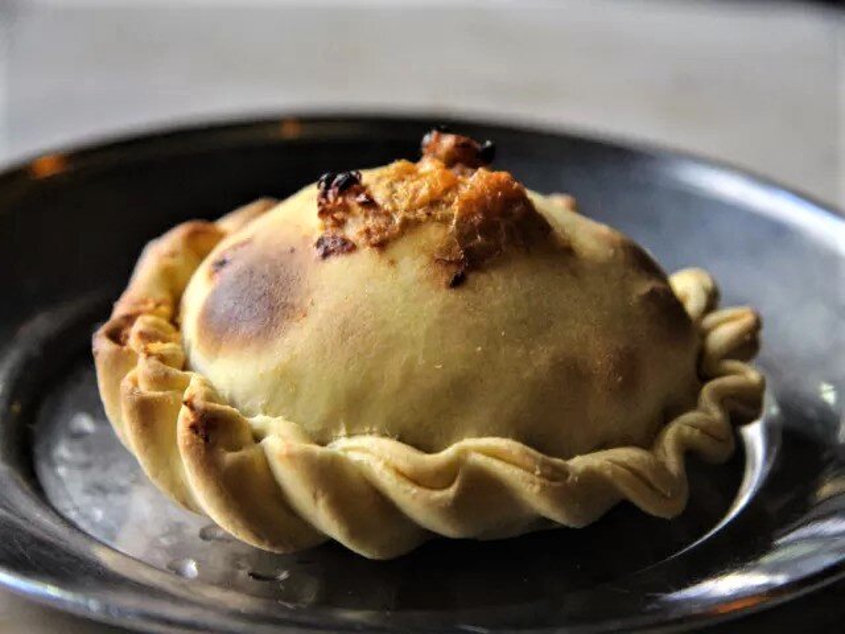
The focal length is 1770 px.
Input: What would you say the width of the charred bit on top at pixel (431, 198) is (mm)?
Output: 40 millimeters.
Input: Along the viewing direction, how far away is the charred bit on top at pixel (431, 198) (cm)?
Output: 32.9 centimeters.
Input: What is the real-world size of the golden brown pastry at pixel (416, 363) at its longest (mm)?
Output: 119 millimeters.
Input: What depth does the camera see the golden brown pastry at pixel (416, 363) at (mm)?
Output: 309 millimeters.
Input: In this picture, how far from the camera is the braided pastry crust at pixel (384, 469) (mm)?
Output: 297 millimeters.
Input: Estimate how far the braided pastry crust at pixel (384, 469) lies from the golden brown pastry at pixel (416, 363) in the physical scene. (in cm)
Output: 2.2 centimeters.
